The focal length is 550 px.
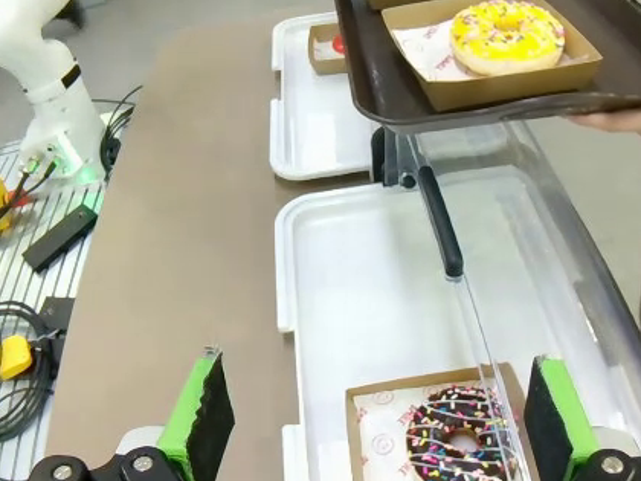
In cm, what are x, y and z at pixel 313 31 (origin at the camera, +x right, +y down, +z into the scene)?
(-1.4, -36.1, 91.3)

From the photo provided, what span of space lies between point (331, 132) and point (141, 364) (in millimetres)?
393

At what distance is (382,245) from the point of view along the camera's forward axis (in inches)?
23.24

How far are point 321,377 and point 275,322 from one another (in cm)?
8.6

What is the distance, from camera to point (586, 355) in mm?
455

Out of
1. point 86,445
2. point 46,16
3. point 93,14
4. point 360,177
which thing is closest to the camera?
point 86,445

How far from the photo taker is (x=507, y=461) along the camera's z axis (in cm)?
38.3

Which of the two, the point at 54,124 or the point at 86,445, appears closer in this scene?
the point at 86,445

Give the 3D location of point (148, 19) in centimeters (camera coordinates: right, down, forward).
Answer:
(-115.1, -145.3, 335.4)

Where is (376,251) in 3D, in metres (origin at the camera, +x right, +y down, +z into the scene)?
(0.059, 0.011, 0.587)

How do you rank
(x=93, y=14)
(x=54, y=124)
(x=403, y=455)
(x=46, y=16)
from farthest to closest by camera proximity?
(x=93, y=14) > (x=54, y=124) > (x=46, y=16) > (x=403, y=455)

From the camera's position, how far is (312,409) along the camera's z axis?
0.47m

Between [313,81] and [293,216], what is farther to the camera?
[313,81]

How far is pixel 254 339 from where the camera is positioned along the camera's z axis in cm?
54.2

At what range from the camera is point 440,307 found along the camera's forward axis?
0.53 m

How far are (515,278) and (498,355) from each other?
89mm

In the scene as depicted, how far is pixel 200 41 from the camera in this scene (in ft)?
3.36

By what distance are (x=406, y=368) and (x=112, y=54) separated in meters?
3.16

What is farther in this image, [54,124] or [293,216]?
[54,124]

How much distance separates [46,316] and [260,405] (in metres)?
0.46

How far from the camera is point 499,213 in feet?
1.94

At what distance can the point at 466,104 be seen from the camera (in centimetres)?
37.9

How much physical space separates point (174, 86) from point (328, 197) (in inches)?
17.61
